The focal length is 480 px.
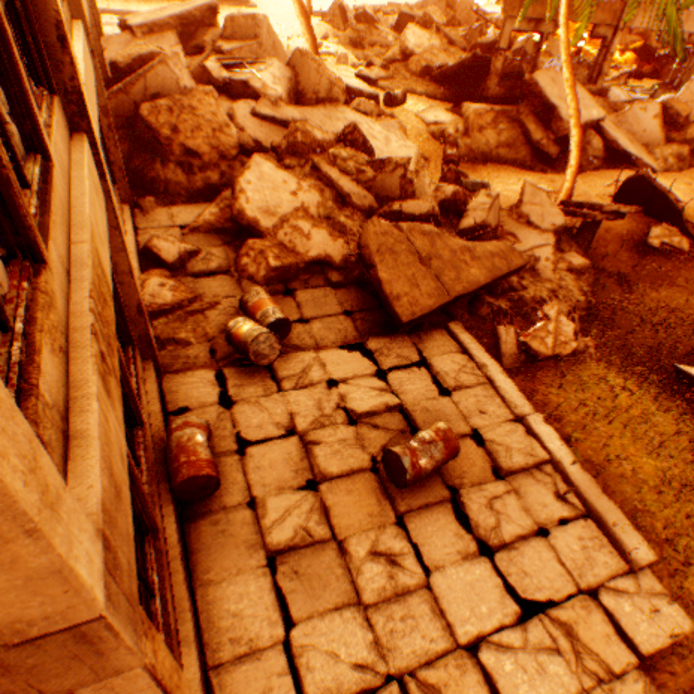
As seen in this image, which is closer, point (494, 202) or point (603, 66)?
point (494, 202)

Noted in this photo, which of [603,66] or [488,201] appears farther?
[603,66]

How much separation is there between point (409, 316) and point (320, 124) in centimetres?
851

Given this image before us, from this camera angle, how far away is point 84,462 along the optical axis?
7.53ft

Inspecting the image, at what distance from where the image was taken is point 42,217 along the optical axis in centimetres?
317

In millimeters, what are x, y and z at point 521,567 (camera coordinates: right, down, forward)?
(2133, 2700, 5482)

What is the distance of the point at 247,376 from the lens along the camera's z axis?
7.64 meters

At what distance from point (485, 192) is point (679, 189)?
31.4 feet

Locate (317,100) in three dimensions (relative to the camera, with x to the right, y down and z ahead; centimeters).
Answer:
(-79, -720, 1499)

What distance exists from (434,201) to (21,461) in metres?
10.7

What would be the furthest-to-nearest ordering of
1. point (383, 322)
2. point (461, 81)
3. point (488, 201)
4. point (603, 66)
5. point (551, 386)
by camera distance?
point (461, 81), point (603, 66), point (488, 201), point (383, 322), point (551, 386)

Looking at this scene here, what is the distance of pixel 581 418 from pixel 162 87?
35.9 feet

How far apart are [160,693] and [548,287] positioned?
35.6 ft

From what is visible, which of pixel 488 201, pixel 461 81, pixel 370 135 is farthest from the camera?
pixel 461 81

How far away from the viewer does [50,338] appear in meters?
2.49

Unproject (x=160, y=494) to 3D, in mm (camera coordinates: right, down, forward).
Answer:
(-2120, 1714, 5529)

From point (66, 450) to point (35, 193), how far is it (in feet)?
6.07

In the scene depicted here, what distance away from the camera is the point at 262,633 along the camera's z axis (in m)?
4.78

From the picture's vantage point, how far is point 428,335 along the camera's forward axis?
8747 millimetres

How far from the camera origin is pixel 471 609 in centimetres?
505

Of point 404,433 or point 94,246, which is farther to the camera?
point 404,433

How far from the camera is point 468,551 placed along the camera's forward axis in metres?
5.61

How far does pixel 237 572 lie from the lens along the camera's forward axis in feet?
17.2
